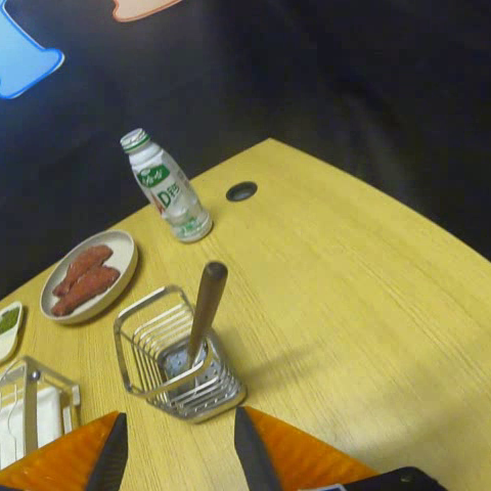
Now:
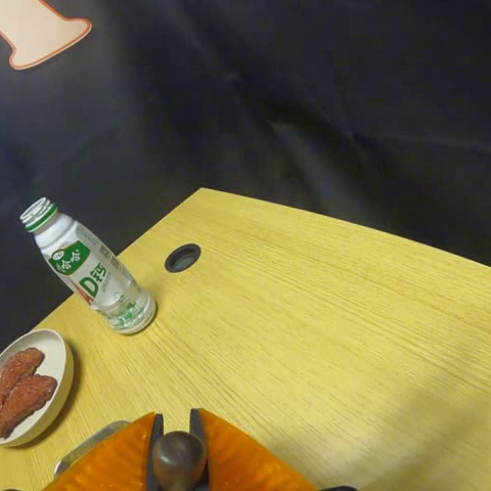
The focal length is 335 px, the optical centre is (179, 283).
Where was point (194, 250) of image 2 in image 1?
[252, 187]
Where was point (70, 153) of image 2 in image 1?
[161, 94]
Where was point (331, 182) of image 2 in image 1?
[388, 159]
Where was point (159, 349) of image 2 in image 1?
[208, 257]
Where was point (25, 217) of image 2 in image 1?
[124, 141]
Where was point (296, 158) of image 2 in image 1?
[359, 126]
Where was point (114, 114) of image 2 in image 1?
[203, 65]
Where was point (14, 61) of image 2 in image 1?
[118, 14]
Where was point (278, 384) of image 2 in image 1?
[284, 290]
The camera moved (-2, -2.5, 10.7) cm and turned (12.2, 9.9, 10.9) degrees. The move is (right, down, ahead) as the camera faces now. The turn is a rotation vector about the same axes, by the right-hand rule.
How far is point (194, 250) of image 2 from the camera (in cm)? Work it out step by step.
In image 1: (252, 187)
Lens distortion: too large to triangulate
Estimated depth ≈ 47.1 cm
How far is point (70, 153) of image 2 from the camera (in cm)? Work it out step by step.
In image 1: (161, 94)
Lens distortion: too large to triangulate
Estimated depth ≈ 50.0 cm
